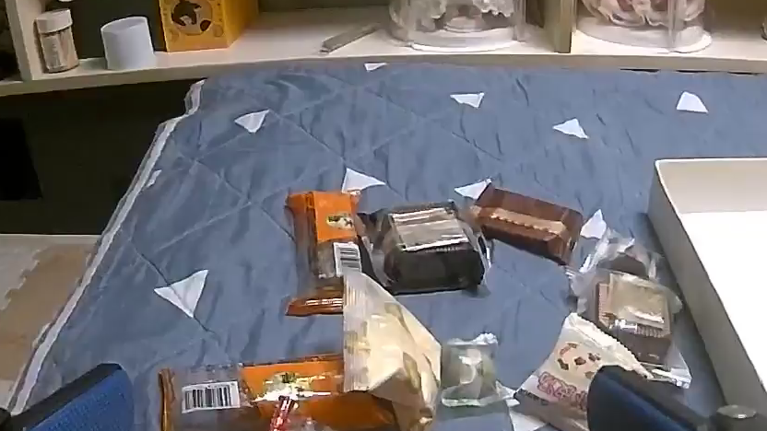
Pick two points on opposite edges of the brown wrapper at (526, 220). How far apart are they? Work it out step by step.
Real span: about 8.5 cm
Opposite edges: (476, 201), (575, 240)
Span in pixels = sqrt((575 - 476)^2 + (240 - 201)^2) = 106 px
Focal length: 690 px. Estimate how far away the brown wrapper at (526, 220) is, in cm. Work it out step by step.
Distance from the camera = focal length * real span / span in pixels = 690 * 8.5 / 106 = 55.3 cm
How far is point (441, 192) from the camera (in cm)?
56.2
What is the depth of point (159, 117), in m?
0.89
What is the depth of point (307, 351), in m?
0.42
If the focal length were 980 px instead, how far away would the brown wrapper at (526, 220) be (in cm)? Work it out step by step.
Distance from the camera = focal length * real span / span in pixels = 980 * 8.5 / 106 = 78.6 cm
